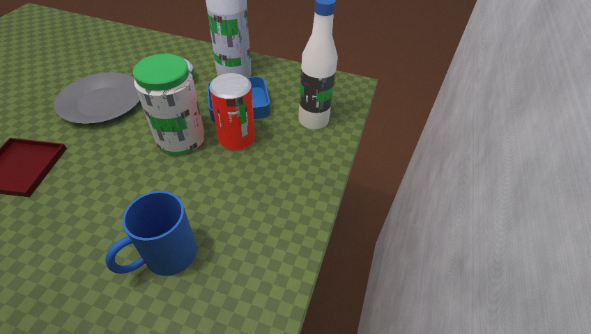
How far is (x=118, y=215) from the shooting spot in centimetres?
53.5

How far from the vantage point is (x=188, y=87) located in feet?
1.775

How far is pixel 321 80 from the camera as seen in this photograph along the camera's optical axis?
1.951 feet

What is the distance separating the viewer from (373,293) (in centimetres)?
94.8

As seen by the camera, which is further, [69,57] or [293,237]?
[69,57]

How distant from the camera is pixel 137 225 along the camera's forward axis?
45.8cm

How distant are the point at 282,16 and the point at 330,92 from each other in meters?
1.996

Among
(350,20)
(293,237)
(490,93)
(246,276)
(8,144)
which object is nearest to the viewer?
(490,93)

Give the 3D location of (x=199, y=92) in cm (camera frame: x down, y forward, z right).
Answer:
(-15.5, 73.8, -20.0)

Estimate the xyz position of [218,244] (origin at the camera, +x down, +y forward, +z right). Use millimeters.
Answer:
(112, 509, -111)

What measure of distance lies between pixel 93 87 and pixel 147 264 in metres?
0.452

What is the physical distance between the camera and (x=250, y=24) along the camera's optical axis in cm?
231.9

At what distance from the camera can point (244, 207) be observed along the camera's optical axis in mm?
553

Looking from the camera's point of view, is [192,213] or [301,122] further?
[301,122]

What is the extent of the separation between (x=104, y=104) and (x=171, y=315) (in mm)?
456

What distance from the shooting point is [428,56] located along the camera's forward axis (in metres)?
2.138

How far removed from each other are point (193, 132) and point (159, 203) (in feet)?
0.557
